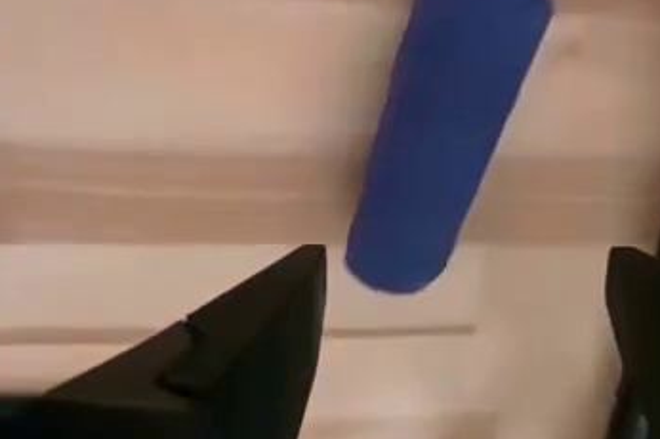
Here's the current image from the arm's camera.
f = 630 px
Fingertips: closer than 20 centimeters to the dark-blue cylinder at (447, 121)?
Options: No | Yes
Yes

